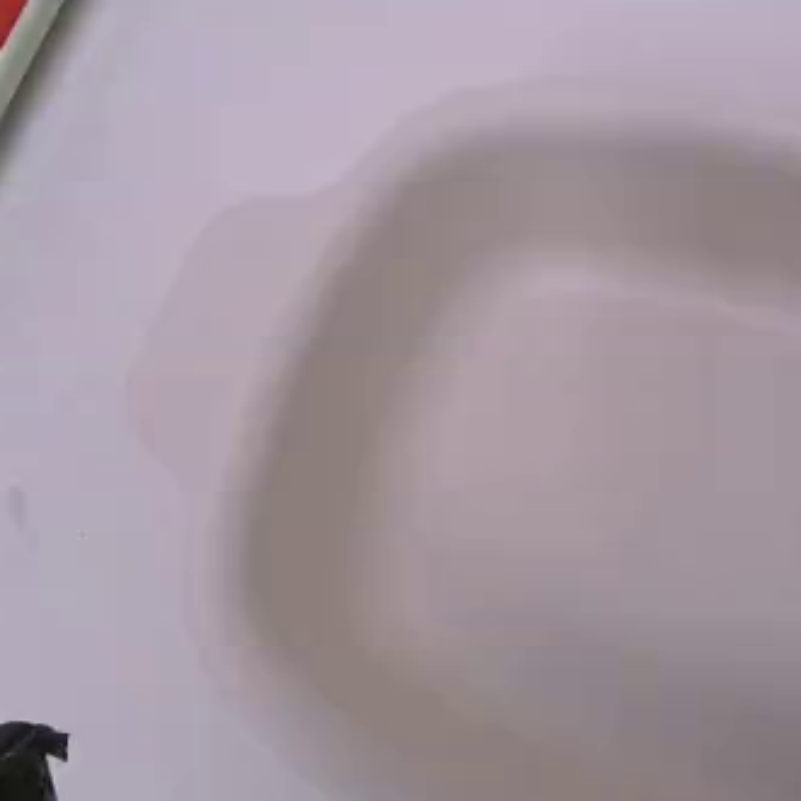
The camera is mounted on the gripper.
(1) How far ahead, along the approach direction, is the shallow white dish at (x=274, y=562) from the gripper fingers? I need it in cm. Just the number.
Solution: 8.3
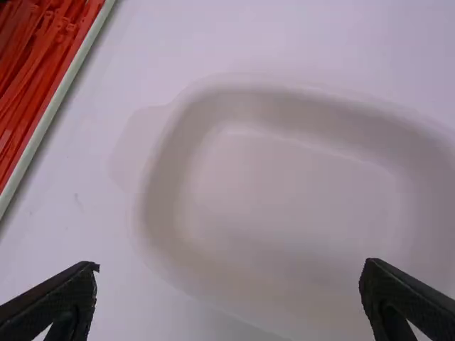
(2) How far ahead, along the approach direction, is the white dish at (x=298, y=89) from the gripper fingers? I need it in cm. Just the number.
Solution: 12.2
